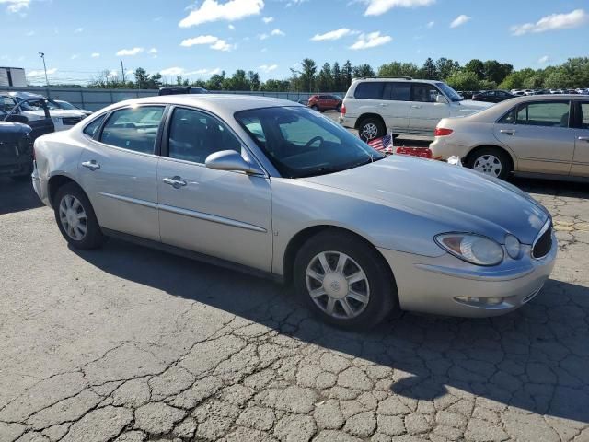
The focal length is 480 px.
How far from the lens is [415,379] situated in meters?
2.78

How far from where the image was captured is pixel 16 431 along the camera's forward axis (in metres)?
2.38

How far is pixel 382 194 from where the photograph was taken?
316 centimetres

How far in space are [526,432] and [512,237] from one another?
3.77ft

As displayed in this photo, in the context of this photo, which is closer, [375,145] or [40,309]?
[40,309]

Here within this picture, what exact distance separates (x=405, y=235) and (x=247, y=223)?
1.20m

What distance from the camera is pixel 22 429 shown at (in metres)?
2.39

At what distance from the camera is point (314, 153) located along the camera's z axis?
3893 millimetres

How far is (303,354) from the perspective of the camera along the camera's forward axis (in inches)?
120

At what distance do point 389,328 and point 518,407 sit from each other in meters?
1.00

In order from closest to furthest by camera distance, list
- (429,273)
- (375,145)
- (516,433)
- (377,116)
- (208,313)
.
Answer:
(516,433), (429,273), (208,313), (375,145), (377,116)

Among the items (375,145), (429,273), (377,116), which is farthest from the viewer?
(377,116)

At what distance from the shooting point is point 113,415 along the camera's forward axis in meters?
2.49

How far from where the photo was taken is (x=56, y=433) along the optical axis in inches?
93.2

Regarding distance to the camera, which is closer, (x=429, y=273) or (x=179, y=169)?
(x=429, y=273)

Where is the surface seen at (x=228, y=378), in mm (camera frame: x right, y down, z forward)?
(-388, 924, 2801)

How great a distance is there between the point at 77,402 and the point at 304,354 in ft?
4.37

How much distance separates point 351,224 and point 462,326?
1.15 meters

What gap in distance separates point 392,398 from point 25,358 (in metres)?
2.28

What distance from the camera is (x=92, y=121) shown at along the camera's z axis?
473cm

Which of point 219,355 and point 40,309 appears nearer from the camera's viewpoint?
point 219,355

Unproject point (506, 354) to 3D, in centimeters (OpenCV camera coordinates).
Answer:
(135, 85, 303)

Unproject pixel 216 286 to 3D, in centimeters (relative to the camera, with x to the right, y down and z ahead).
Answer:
(-66, 56, 405)
